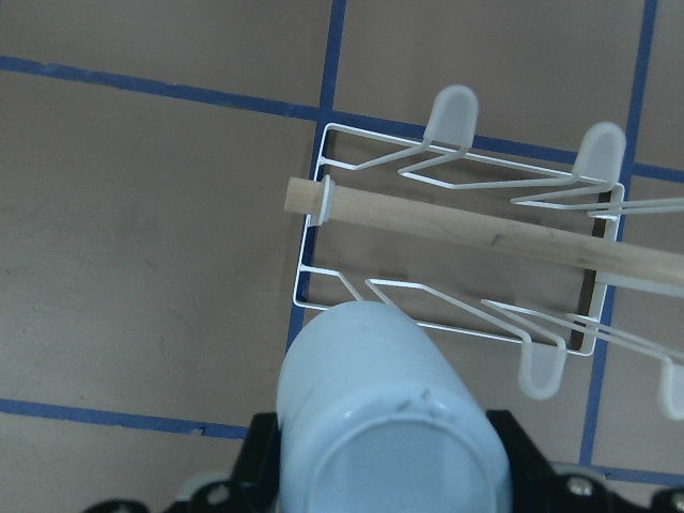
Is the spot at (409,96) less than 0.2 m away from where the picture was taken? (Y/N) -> N
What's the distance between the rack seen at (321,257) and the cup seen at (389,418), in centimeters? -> around 25.0 cm
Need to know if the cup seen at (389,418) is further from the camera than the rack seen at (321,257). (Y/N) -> N
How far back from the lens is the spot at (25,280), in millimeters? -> around 349 mm
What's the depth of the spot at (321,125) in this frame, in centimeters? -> around 36.2 cm
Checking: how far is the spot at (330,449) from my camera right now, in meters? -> around 0.120 m
